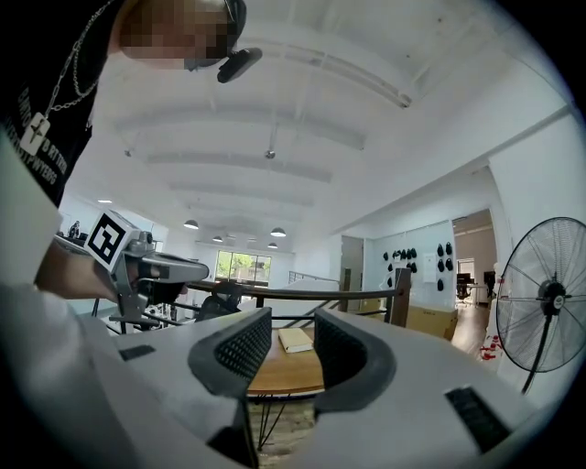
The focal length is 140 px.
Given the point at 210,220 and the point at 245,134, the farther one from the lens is the point at 210,220.
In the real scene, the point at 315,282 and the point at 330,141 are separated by 9.5 feet, point to point.
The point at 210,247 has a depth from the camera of 18.1 feet.
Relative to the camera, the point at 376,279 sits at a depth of 12.7 feet.
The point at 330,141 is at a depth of 8.0 feet.
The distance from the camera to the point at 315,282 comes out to 8.9 feet.
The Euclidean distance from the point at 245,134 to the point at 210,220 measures 14.8 feet.
